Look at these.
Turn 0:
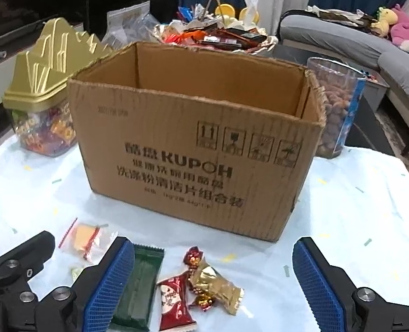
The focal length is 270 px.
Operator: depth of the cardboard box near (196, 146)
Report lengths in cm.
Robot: roughly 21.8 cm
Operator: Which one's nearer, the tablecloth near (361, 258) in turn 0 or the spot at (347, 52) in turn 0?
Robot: the tablecloth near (361, 258) in turn 0
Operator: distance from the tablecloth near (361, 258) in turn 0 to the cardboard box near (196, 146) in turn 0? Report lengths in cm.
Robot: roughly 22.4 cm
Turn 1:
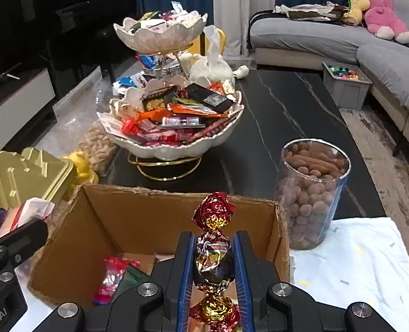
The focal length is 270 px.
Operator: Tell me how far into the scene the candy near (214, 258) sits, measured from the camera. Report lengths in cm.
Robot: roughly 10.7 cm
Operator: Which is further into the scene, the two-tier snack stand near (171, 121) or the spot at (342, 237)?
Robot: the two-tier snack stand near (171, 121)
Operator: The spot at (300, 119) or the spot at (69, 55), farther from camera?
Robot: the spot at (69, 55)
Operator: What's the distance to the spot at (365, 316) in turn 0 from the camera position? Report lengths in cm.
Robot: roughly 6.6 cm
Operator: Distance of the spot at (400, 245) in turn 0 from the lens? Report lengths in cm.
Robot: roughly 26.3 cm
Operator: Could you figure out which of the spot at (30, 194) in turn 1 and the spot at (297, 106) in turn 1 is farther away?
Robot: the spot at (297, 106) in turn 1
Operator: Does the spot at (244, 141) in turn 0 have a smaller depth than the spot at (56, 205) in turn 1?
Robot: yes
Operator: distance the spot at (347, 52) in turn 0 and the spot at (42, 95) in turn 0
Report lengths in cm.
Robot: roughly 185.7 cm
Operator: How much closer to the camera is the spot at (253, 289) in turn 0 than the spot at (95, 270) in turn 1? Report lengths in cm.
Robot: 8.6 cm
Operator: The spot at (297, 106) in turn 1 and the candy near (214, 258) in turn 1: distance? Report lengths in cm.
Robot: roughly 70.1 cm
